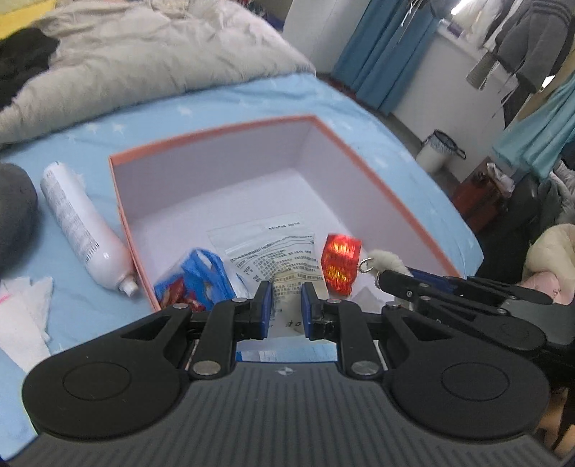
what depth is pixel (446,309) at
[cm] Depth: 13.1 centimeters.
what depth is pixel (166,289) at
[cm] Depth: 26.2 centimeters.
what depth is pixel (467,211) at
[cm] Depth: 131.4 centimeters.
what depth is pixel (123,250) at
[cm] Depth: 26.0 centimeters.
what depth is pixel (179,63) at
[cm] Depth: 44.7 centimeters.
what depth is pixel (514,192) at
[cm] Depth: 114.0 centimeters.
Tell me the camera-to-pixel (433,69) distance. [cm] Maybe 155.7 centimeters.
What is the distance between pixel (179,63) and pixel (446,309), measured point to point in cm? It comes to 58.6 centimeters.
